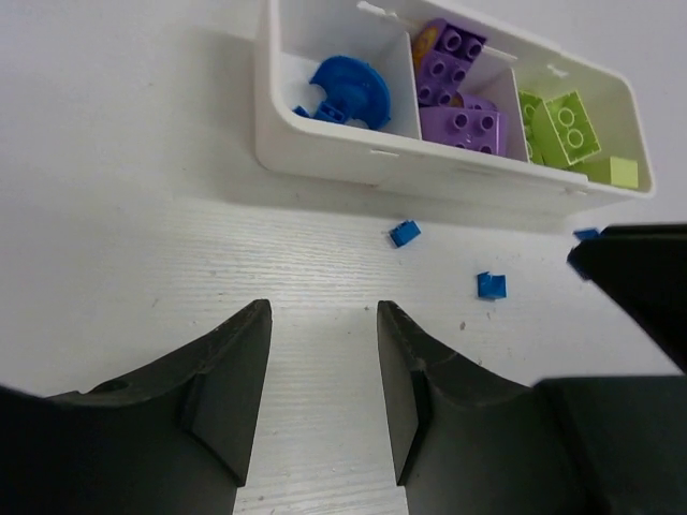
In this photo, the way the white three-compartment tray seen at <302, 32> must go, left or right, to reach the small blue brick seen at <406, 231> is right.
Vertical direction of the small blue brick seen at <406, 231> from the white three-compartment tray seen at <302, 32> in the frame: down
